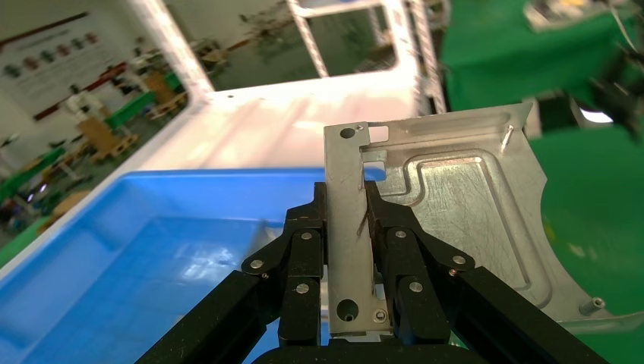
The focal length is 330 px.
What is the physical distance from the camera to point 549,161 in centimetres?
69.1

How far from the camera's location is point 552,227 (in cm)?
57.2
